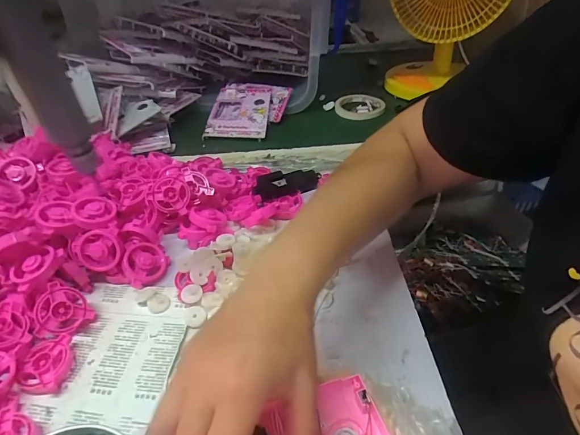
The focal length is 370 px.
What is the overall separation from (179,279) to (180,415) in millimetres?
235

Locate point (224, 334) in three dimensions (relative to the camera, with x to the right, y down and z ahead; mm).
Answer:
(-39, 70, 222)

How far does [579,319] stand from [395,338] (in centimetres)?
17.7

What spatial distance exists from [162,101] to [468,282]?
69.5cm

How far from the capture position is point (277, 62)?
33.51 inches

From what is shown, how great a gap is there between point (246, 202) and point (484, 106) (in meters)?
0.316

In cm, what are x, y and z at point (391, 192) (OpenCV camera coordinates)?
(9.0, -2.2, 32.9)

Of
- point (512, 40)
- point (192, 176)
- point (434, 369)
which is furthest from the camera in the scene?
point (192, 176)

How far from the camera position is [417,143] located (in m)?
0.339

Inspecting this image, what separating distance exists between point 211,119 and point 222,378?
23.89 inches

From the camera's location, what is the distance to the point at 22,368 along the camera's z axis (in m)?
0.356

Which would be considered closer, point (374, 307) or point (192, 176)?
point (374, 307)

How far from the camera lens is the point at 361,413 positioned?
0.954 ft

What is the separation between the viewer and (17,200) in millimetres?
465

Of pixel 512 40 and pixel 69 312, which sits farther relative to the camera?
pixel 69 312

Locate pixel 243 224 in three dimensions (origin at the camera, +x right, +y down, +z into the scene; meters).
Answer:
(-0.062, 0.009, 0.501)

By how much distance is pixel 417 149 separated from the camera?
1.115ft

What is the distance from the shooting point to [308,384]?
9.06 inches

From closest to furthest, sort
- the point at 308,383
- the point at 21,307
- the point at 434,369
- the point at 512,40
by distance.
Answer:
the point at 308,383, the point at 512,40, the point at 434,369, the point at 21,307

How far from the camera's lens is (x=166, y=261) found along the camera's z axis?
453 millimetres

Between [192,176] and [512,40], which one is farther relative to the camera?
[192,176]

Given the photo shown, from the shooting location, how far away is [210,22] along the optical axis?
28.79 inches

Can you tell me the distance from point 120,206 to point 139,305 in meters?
0.135
